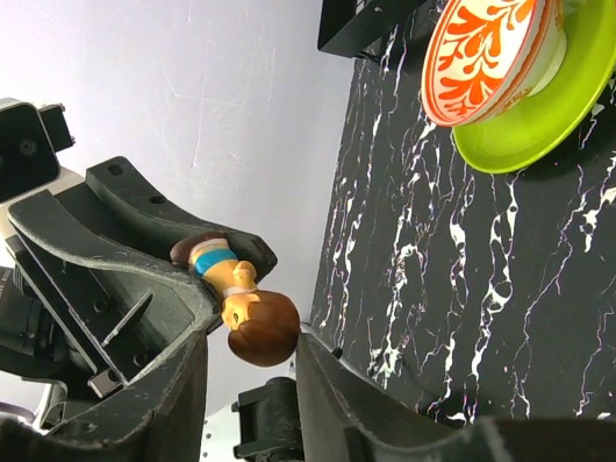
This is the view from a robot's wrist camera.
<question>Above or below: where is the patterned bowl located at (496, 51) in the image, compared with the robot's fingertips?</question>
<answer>above</answer>
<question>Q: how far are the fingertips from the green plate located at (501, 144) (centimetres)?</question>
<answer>31</answer>
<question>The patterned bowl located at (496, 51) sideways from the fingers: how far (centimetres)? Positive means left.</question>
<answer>-19</answer>
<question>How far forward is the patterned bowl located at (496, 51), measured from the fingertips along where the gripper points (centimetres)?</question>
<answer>28</answer>
